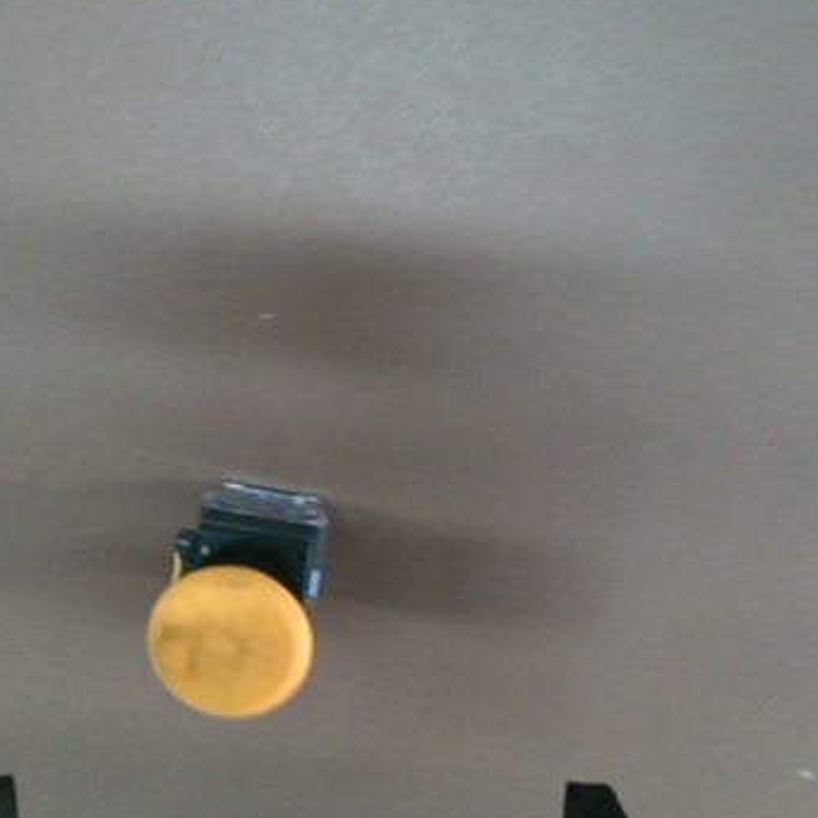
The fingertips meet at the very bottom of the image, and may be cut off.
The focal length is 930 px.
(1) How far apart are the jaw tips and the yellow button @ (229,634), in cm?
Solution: 5.9 cm
